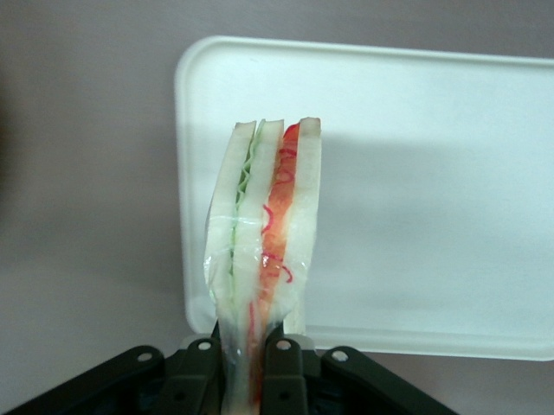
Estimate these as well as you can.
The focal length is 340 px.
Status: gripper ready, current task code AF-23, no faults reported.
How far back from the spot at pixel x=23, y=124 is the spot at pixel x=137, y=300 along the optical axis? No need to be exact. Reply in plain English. 60 mm behind.
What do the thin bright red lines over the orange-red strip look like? They look like curly, wavy squiggles.
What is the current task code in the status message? The current task code is AF-23.
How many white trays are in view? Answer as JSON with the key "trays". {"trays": 1}
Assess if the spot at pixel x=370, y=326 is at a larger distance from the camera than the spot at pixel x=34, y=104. yes
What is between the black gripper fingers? A sandwich in a clear wrapper is between the black gripper fingers.
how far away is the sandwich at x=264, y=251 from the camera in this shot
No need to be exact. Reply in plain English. The depth is 137 mm.
